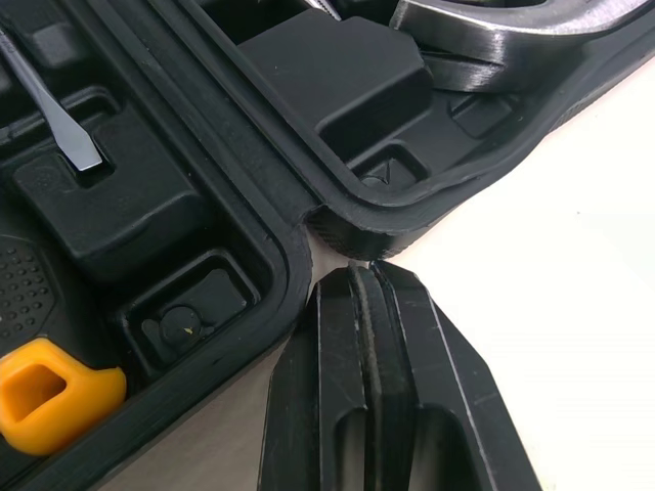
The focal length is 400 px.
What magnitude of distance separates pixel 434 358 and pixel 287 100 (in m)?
0.072

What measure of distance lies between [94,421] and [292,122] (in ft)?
0.238

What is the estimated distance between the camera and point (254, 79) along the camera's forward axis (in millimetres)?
97

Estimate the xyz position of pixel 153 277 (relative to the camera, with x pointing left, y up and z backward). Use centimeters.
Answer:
(4.3, -0.8, -9.7)

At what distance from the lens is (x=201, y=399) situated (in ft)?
0.236

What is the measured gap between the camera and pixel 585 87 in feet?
0.357

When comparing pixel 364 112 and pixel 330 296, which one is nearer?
pixel 330 296

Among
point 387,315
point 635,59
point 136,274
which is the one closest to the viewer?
point 387,315

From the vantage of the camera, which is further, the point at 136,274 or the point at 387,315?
the point at 136,274

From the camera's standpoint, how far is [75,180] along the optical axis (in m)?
0.092

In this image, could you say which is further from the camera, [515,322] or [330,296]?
[515,322]

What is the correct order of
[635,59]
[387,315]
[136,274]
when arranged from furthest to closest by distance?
1. [635,59]
2. [136,274]
3. [387,315]

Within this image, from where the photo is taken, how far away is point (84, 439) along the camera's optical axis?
6.6cm

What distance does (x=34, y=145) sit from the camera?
0.103 meters

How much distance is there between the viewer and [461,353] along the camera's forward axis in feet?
0.208

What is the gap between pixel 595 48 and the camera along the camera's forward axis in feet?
0.354

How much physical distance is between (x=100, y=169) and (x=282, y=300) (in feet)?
0.183

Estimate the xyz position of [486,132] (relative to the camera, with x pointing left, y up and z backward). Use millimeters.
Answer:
(-45, 32, -114)

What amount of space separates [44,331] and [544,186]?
13.0cm

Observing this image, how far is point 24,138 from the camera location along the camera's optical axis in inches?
4.01

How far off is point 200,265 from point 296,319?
36mm

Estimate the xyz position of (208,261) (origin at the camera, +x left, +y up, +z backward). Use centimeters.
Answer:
(3.0, -0.4, -10.1)

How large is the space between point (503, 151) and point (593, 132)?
2.11 inches
